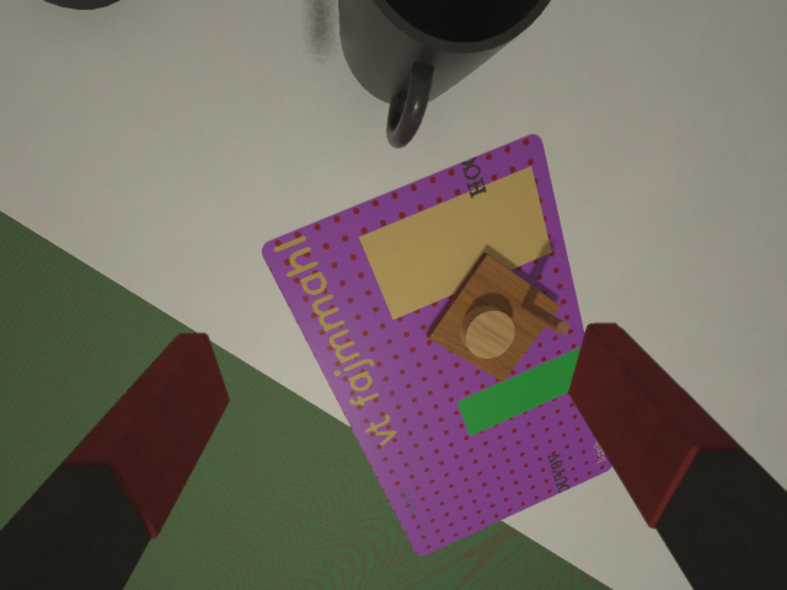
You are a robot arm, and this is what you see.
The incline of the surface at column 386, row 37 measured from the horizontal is 90°.
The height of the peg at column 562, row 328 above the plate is 4.9 cm.
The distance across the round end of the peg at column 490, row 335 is 4.1 cm.
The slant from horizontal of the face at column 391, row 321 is 0°.
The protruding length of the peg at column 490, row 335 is 1.3 cm.
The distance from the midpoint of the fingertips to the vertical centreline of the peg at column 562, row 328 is 14.3 cm.
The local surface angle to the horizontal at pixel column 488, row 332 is 0°.
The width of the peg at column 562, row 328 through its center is 1.0 cm.
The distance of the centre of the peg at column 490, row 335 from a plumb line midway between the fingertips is 11.8 cm.
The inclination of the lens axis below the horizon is 71°.
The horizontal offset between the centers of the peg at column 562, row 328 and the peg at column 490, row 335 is 4.0 cm.
